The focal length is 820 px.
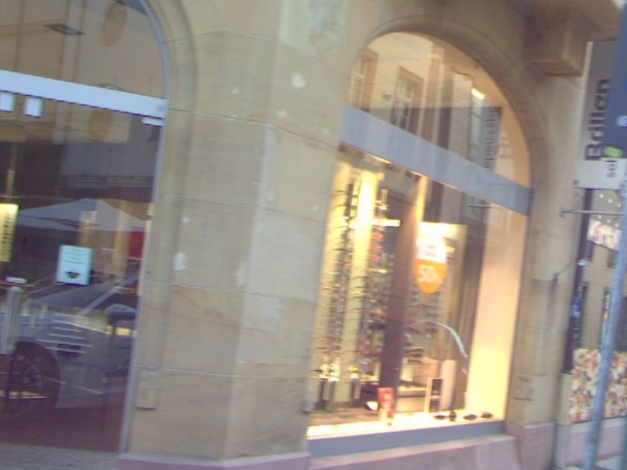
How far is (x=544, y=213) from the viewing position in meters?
7.46

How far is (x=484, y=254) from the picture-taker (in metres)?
8.07

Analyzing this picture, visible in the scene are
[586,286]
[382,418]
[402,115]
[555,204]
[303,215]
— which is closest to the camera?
[303,215]

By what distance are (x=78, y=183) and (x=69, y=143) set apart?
2245mm

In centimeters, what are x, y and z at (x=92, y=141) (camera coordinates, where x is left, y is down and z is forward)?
(379, -155, 1518)

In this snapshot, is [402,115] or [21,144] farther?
[21,144]

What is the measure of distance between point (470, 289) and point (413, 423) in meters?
2.17

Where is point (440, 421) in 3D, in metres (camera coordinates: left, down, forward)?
(-1.07, 1.49, 6.69)

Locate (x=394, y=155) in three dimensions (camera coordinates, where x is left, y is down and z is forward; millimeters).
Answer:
(-575, -527, 5733)

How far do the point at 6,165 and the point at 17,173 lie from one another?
507 millimetres

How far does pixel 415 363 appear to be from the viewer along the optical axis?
7.28 metres

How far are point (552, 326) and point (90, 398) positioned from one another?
5.15 metres

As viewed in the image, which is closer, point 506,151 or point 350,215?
point 350,215

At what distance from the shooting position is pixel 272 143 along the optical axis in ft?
14.9

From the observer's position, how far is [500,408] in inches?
297

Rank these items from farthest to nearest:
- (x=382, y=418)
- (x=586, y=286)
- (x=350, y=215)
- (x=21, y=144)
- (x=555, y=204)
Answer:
(x=21, y=144)
(x=586, y=286)
(x=555, y=204)
(x=382, y=418)
(x=350, y=215)

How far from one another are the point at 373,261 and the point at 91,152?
10526mm

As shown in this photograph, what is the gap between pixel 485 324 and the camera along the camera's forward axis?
778 centimetres

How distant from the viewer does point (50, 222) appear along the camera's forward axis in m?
18.5

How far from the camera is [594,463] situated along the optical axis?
8579 millimetres

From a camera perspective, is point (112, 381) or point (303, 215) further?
point (112, 381)

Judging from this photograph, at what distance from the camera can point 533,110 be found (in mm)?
7068

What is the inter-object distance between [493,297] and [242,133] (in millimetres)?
4040
